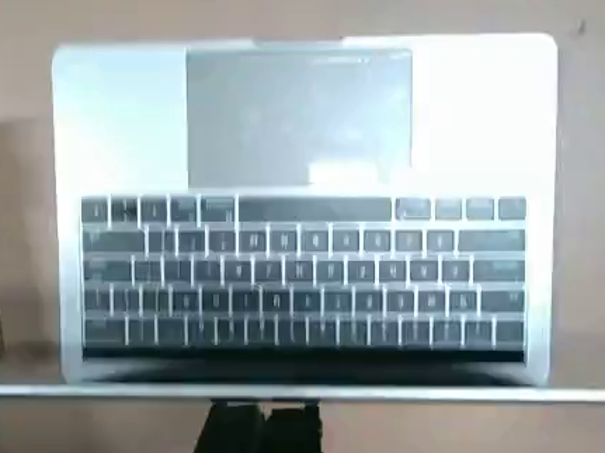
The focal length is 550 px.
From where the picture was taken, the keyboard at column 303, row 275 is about 13.1 inches away.
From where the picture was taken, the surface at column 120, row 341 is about 13.4 inches away.
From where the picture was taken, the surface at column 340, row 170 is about 13.1 inches away.
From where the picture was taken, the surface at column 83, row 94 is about 13.4 inches away.
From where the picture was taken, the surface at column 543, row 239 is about 12.9 inches away.
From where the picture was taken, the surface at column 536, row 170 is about 12.9 inches away.
